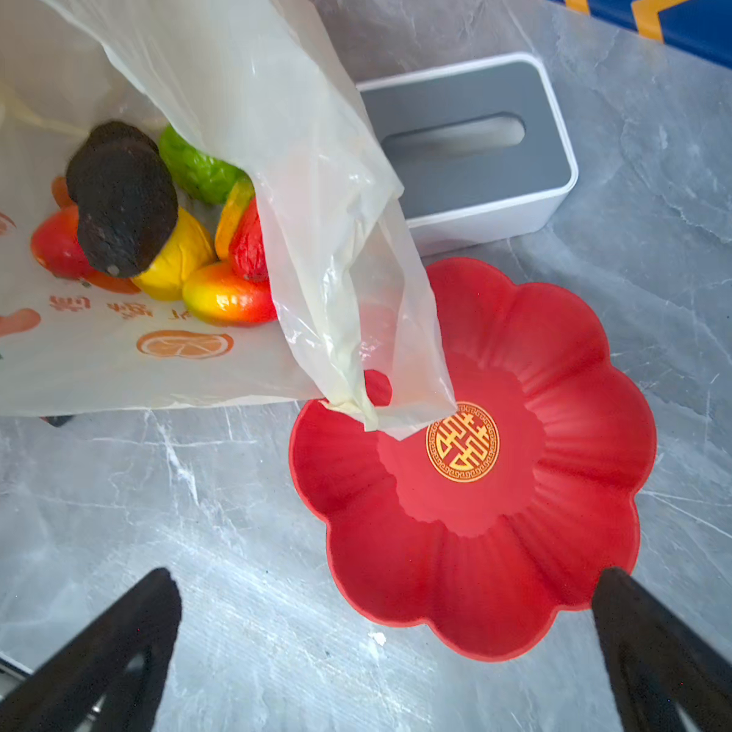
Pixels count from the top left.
In this shot, the vertical image direction of the yellow fruit at (187, 252) with respect to the red flower-shaped dish at (480, 516) is up.
Horizontal move in the image needed to bring the yellow fruit at (187, 252) to the red flower-shaped dish at (480, 516): right.
